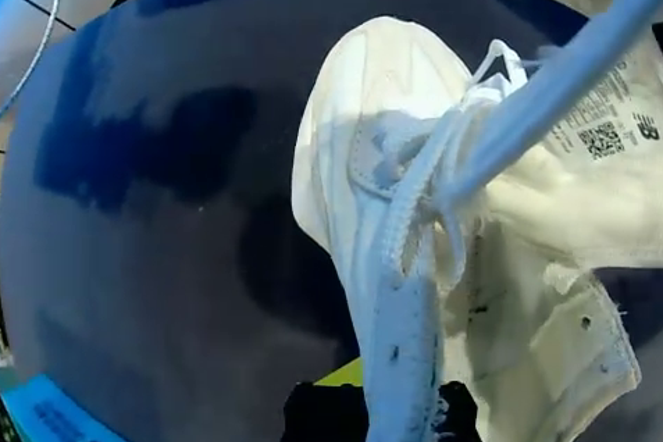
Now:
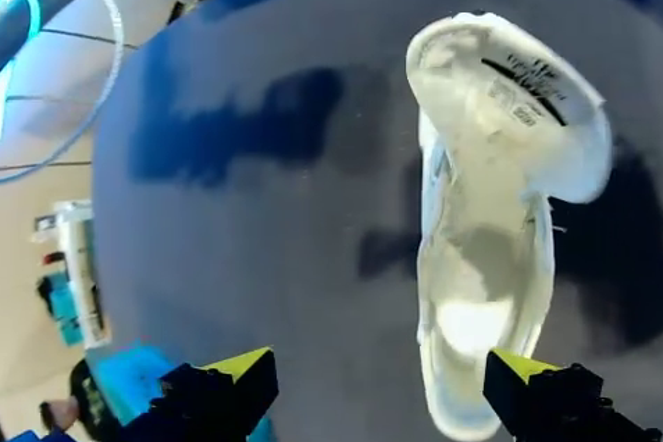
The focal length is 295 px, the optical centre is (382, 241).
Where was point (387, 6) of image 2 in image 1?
[322, 28]
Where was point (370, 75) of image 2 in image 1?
[287, 104]
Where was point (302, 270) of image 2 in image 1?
[196, 313]
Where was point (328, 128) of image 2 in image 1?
[234, 158]
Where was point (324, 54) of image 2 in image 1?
[244, 73]
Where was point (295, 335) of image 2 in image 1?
[191, 380]
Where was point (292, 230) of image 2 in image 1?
[187, 267]
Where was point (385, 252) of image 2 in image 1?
[284, 302]
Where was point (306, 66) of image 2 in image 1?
[223, 83]
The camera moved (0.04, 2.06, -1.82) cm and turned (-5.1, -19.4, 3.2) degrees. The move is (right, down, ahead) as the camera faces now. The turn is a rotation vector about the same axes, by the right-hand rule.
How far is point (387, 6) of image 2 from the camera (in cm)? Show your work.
Same point in image 1: (322, 28)
Lens distortion: too large to triangulate
Estimated depth: about 22.2 cm
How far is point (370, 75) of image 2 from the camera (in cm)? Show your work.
Same point in image 1: (287, 104)
Lens distortion: too large to triangulate
Estimated depth: about 23.8 cm
